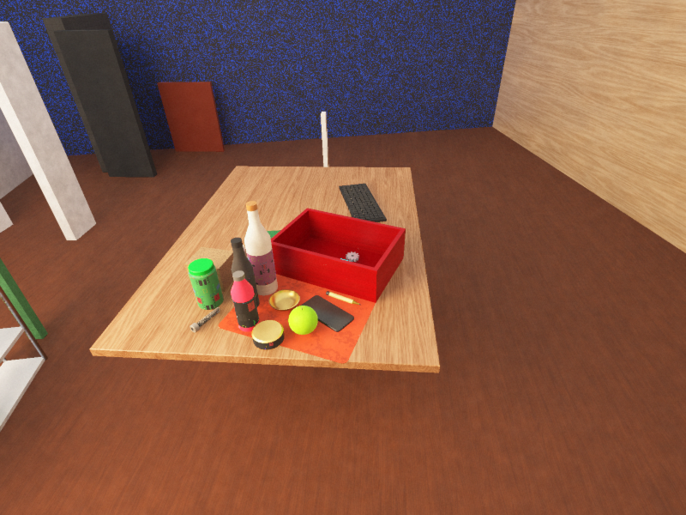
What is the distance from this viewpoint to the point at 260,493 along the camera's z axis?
1326 mm

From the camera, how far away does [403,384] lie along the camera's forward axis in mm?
1671

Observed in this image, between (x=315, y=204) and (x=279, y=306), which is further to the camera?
(x=315, y=204)

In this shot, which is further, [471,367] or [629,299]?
[629,299]

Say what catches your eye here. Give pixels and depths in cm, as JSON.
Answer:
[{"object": "phone", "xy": [329, 313], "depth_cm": 114.9}, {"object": "bolt", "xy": [204, 320], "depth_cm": 112.7}, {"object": "bottle", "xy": [244, 302], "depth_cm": 104.9}, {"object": "keyboard", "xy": [362, 202], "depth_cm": 171.4}]

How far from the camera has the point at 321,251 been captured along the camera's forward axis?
143.0 cm

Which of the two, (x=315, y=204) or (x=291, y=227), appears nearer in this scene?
(x=291, y=227)

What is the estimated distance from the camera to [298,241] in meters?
1.432

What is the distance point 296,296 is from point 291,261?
0.122m

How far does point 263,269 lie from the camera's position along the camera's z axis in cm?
118.1

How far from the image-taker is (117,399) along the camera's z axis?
1648 millimetres

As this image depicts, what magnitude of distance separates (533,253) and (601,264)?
0.370 meters

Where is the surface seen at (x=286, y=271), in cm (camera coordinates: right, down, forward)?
(-18.5, 4.7, 129.8)

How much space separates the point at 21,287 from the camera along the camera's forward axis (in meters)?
2.292

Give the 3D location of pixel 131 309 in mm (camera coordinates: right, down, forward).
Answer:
(-643, 158, 1200)

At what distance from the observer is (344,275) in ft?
3.906

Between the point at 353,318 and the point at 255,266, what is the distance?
32.7 cm

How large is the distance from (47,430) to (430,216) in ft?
7.968
